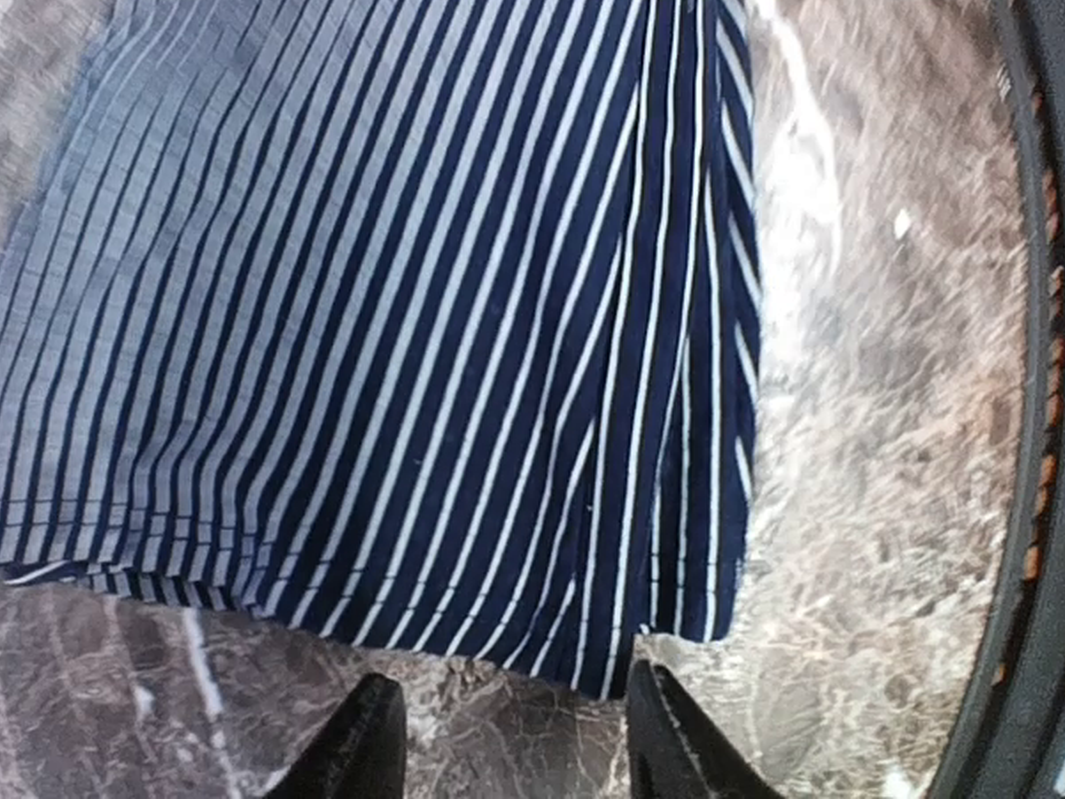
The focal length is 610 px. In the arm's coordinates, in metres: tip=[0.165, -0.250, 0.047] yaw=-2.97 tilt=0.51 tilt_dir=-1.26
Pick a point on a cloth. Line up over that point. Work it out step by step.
Cloth: pixel (365, 339)
Where the gripper would land: (526, 642)
Gap right in the image: about -0.032 m
Gap up in the image: about 0.065 m
Image right, in the arm's axes = (cos(yaw), sin(yaw)) = (cos(-2.97), sin(-2.97)) = (-0.985, -0.171)
Image up, in the arm's axes = (-sin(yaw), cos(yaw)) = (0.171, -0.985)
Move = gap right * image right + gap up * image up = -0.032 * (-0.985, -0.171) + 0.065 * (0.171, -0.985) = (0.043, -0.059) m
New position = tip + move = (0.165, -0.250) + (0.043, -0.059) = (0.208, -0.309) m
Distance to move = sqrt(0.043^2 + (-0.059)^2) = 0.073 m
Lined up already (within 0.02 m)? 0.073 >= 0.02, so no
